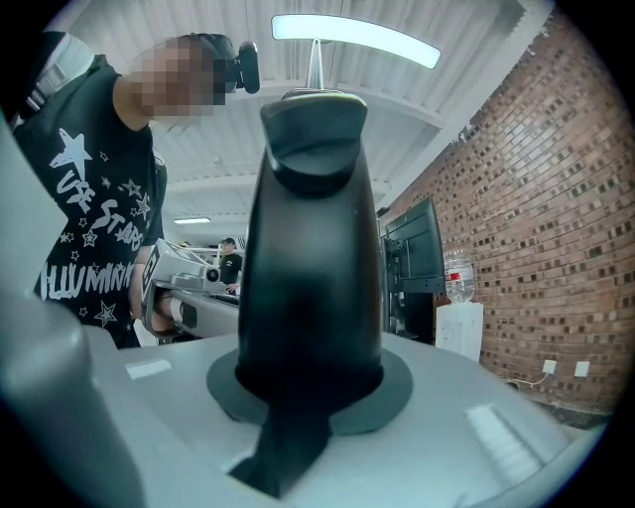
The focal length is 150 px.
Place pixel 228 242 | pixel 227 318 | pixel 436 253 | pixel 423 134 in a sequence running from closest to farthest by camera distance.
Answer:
pixel 227 318, pixel 436 253, pixel 423 134, pixel 228 242

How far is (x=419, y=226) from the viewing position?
0.914 m

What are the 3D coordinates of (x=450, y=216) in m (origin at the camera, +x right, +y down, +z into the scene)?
(1.208, -0.301, 1.093)

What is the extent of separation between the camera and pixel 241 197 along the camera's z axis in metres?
2.556

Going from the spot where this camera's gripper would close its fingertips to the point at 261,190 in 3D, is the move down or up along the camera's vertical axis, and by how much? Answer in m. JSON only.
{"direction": "up", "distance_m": 0.087}

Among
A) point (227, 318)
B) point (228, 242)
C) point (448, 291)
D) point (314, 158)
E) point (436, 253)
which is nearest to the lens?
point (314, 158)

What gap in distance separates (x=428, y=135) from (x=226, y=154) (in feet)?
8.071

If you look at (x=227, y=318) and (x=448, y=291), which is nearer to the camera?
(x=227, y=318)

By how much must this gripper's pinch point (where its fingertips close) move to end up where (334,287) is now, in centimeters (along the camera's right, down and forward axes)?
(1.5, -3.5, -3.6)

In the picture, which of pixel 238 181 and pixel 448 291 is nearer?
pixel 448 291

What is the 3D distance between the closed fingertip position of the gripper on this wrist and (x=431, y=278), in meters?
0.957

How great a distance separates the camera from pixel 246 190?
91.92 inches

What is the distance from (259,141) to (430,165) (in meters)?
1.941

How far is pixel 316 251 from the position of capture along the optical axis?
7.2cm

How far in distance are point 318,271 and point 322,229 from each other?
20 millimetres

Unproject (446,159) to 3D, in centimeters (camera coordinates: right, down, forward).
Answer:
(121.8, -85.9, 103.3)

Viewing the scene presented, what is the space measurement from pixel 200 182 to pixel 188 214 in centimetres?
159.5

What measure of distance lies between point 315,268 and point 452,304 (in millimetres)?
1252

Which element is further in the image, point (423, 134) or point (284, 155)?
point (423, 134)

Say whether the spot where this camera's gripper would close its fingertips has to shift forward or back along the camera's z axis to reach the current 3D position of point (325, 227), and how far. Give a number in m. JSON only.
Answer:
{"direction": "back", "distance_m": 0.033}

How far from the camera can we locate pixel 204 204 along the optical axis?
2.664 meters

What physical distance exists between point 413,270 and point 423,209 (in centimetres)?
41.9

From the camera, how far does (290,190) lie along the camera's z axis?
77mm

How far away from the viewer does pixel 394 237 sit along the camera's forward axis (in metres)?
1.167

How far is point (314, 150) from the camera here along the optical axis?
7.4 centimetres

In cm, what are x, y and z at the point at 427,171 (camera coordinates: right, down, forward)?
(119.1, -86.3, 132.5)

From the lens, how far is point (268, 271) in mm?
73
